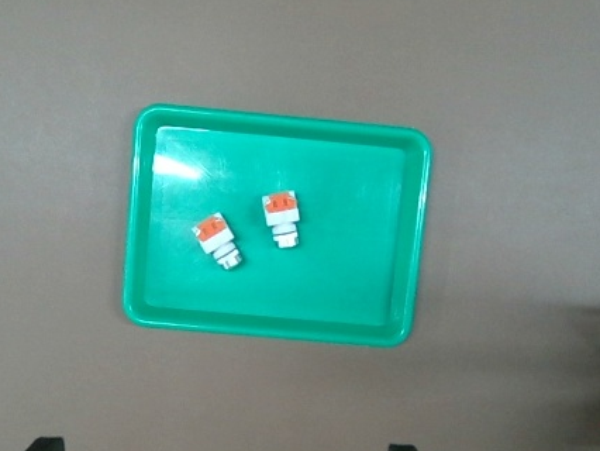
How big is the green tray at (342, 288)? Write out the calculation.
True size ≈ 33.6 cm
Edge pixels: (130, 213), (419, 238)
Size in pixels = sqrt((419 - 130)^2 + (238 - 213)^2) = 290 px
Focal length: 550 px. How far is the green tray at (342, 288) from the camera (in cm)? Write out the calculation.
Distance from the camera = focal length * true size / size in pixels = 550 * 33.6 / 290 = 63.7 cm
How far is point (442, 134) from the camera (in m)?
0.644
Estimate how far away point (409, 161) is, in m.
0.637
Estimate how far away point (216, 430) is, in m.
0.675
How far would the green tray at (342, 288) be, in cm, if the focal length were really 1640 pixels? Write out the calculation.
Distance from the camera = focal length * true size / size in pixels = 1640 * 33.6 / 290 = 190.0 cm
